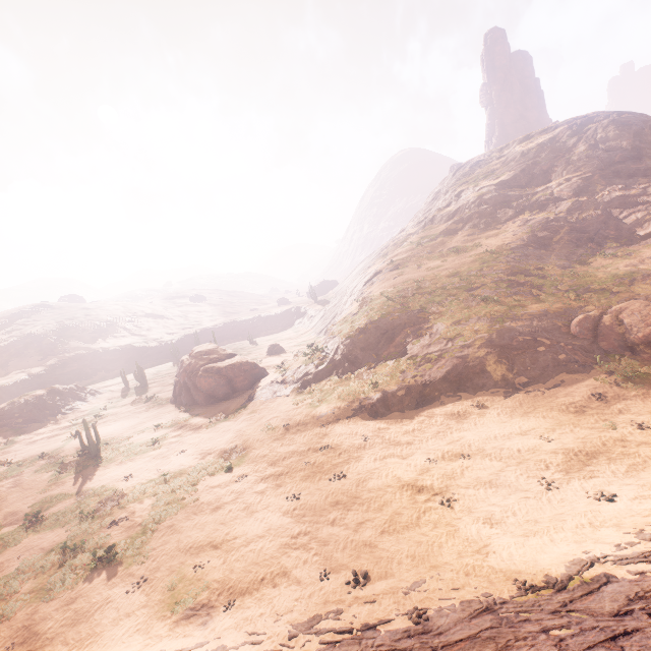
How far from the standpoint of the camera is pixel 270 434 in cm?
2025

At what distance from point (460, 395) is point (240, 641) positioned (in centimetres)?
1553

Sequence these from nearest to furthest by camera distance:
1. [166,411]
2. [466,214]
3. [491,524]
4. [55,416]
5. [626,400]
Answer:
[491,524] < [626,400] < [166,411] < [55,416] < [466,214]

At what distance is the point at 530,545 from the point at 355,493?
6367mm

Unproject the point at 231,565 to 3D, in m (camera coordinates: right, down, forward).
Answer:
(-3.32, 8.45, 11.48)

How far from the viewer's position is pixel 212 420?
85.8 feet

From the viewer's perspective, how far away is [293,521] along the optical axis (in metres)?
12.9

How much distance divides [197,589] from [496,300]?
2426 cm

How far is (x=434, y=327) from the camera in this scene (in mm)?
24109

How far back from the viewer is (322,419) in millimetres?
20219

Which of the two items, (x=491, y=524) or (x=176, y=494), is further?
(x=176, y=494)

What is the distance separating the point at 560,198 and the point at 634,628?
44529 millimetres

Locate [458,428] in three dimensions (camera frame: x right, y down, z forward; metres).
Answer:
(6.84, 5.32, 16.77)

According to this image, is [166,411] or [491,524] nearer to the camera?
[491,524]

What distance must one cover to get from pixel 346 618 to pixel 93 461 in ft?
75.7

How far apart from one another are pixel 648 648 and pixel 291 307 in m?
72.8

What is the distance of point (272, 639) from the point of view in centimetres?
804

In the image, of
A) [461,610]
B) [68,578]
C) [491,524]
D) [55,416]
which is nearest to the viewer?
[461,610]

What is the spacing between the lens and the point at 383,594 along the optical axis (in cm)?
885

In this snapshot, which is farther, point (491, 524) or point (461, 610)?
point (491, 524)

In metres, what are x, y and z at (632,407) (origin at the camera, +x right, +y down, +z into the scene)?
(14.27, 3.81, 15.15)

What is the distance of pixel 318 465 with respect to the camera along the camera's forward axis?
1628 centimetres

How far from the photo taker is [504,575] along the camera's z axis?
8430mm
